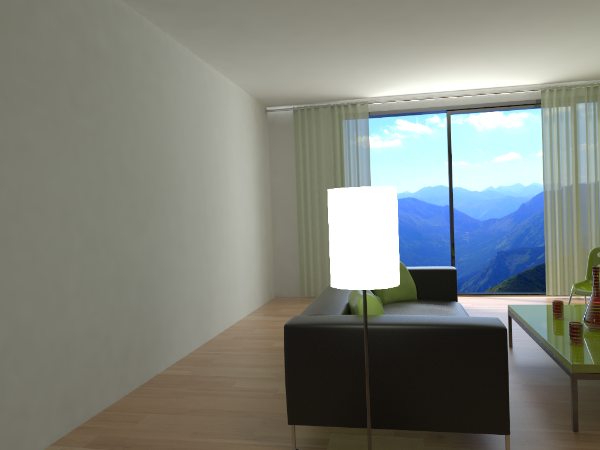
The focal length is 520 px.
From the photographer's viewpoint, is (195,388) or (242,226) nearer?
(195,388)

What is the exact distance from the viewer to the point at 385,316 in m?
2.53

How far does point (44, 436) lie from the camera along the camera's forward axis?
265cm

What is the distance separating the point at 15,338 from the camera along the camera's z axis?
248 centimetres

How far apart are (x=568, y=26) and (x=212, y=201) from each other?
3480 millimetres

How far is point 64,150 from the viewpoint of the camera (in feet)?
9.43

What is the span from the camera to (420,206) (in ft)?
42.3

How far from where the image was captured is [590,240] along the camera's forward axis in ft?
20.7

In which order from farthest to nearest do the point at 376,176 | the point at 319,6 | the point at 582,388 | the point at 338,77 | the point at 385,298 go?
the point at 376,176
the point at 338,77
the point at 385,298
the point at 319,6
the point at 582,388

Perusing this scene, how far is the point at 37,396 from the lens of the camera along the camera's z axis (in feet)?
8.56

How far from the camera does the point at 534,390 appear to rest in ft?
10.6

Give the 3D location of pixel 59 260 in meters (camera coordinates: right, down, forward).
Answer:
(-1.30, 0.19, 2.80)

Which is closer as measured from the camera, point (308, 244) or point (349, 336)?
point (349, 336)

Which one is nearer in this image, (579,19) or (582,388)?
(582,388)

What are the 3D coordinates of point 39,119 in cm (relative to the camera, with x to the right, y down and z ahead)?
(-135, -55, 269)

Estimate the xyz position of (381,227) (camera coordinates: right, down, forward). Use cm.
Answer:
(31, 1, 200)

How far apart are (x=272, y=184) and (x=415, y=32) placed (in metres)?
3.35

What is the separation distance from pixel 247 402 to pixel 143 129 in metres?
2.04

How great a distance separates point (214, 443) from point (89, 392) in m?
0.89

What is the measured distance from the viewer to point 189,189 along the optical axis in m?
4.52

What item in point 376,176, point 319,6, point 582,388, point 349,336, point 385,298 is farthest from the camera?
point 376,176

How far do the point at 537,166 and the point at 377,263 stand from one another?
11416 millimetres

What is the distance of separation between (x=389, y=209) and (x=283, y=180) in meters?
5.25
